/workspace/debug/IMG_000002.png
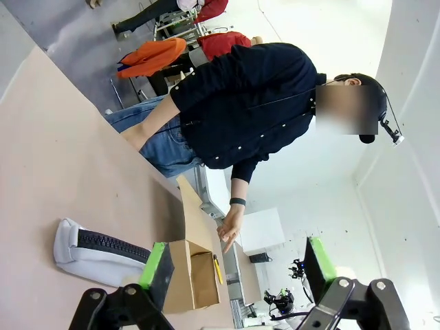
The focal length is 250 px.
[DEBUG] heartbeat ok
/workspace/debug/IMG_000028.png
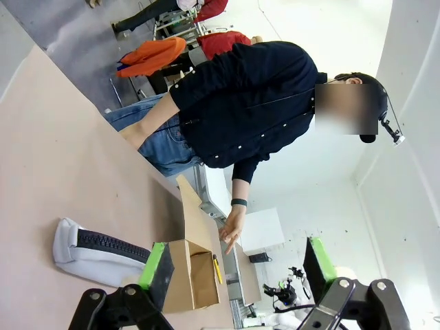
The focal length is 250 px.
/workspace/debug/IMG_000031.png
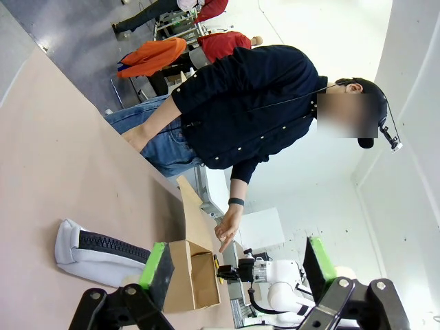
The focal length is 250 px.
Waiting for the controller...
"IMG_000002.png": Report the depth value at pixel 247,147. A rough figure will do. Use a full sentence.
Relative to the camera, pixel 247,147 sits at a depth of 0.9 meters.
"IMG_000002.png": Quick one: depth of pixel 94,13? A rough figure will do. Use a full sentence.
The depth at pixel 94,13 is 1.8 meters.
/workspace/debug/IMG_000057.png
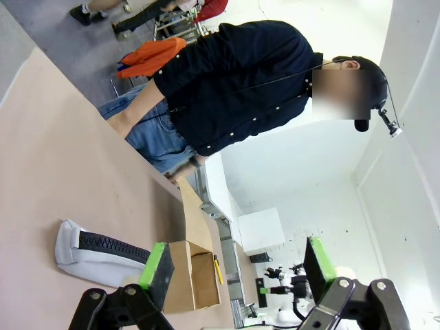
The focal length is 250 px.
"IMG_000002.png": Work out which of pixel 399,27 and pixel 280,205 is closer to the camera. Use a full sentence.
Of pixel 399,27 and pixel 280,205, the lower depth value goes to pixel 399,27.
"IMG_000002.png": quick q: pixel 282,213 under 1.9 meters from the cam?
No.
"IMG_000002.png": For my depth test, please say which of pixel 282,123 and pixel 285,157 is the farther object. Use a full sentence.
Seen from the camera, of pixel 282,123 and pixel 285,157 the further one is pixel 285,157.
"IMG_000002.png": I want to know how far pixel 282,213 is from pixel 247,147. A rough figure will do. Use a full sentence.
The estimated distance from pixel 247,147 to pixel 282,213 is 2.9 meters.
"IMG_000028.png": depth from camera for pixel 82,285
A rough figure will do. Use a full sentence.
The distance between the lens and pixel 82,285 is 0.3 meters.
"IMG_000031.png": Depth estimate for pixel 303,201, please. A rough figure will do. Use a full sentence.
Judging by eye, pixel 303,201 is 3.5 meters from the camera.
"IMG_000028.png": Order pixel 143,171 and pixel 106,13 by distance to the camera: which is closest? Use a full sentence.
Pixel 143,171 and pixel 106,13 differ in depth, and the closer of them is pixel 143,171.
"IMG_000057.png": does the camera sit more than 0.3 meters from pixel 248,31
Yes.
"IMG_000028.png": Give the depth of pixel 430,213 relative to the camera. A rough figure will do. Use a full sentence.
Pixel 430,213 lies at roughly 1.7 meters from the camera.
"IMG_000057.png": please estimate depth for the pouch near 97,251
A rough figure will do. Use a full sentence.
The range from the camera to the pouch near 97,251 is 0.3 meters.
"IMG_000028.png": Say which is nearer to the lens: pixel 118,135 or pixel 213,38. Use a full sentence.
Of pixel 118,135 and pixel 213,38, the shallower in depth is pixel 118,135.
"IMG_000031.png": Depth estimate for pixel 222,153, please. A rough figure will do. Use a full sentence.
In camera coordinates, pixel 222,153 has a depth of 0.9 meters.
